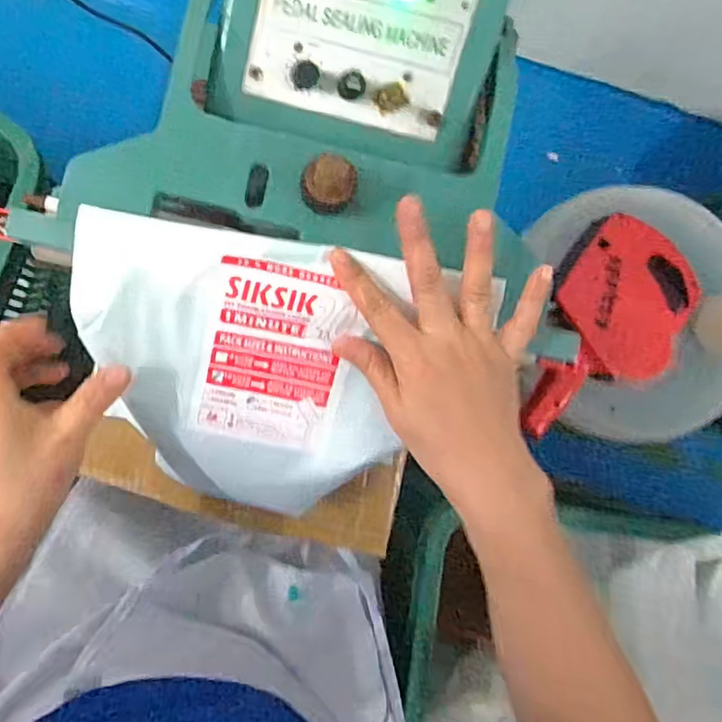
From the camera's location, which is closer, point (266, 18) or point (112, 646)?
point (266, 18)

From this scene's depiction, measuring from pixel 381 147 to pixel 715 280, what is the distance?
491 millimetres

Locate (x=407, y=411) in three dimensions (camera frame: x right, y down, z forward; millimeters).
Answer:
(24, 27, 332)

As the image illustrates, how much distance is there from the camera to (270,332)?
350 mm

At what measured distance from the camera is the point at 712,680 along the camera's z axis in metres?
0.55

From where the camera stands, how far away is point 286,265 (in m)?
0.33

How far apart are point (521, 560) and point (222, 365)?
205mm

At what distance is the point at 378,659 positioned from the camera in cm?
51.3

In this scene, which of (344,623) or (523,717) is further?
(344,623)

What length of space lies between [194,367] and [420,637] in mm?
321

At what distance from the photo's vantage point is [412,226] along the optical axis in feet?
1.04

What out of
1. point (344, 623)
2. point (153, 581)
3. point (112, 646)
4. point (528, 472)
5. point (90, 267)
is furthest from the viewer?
point (344, 623)

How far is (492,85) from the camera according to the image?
0.37m

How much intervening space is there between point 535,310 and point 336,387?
0.13 metres

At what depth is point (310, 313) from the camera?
34.4cm

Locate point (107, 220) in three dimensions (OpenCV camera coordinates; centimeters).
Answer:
(-14.4, -8.0, 29.7)

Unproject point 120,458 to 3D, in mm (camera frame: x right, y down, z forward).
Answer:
(-205, 81, 463)

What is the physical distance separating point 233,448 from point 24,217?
0.650 ft

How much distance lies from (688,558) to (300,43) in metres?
0.51

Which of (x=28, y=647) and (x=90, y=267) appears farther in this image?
(x=28, y=647)

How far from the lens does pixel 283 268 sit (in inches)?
13.10

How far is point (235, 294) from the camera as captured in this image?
1.090 feet

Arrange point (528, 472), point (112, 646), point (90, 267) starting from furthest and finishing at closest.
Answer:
point (112, 646) > point (528, 472) > point (90, 267)
